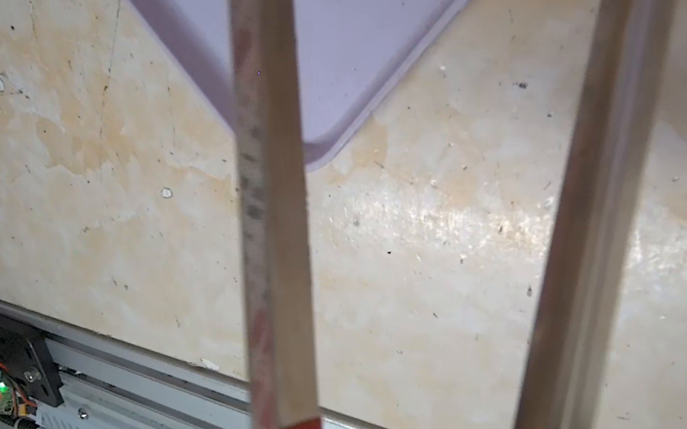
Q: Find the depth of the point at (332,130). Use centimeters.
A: I'd estimate 20.0 centimeters.
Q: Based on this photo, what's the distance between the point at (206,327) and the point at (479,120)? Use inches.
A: Somewhere around 7.8 inches.
